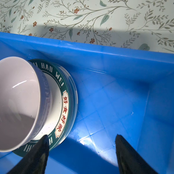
How much approach distance remains between the fingertips and the blue plastic bin at 99,49?
8.5cm.
Could you tell me the side and height adjustment to line the gripper up with the blue plastic bin at 99,49?
2.6cm to the right, 6.6cm up.
State whether the pink bowl at 8,102 appears left or right of the gripper.
Left.
How much farther forward along the tool axis is the pink bowl at 8,102 than the fingertips?
12.3cm.
